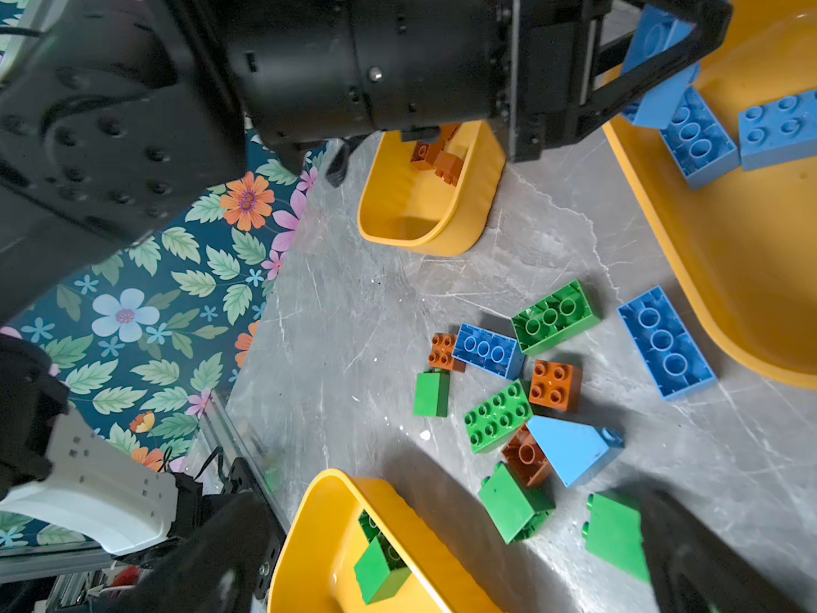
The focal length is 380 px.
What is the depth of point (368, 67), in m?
0.131
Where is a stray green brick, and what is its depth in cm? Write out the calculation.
Position in the image: (557, 318)
Edges: (518, 340), (588, 300)
Apparent size = √((588 - 518)² + (340 - 300)²) = 81 px
Physical size ≈ 6.2 cm
Depth = focal length · physical size / apparent size = 380 · 6.2 / 81 = 29.1 cm
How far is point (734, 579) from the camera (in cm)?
6.6
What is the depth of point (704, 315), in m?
0.193
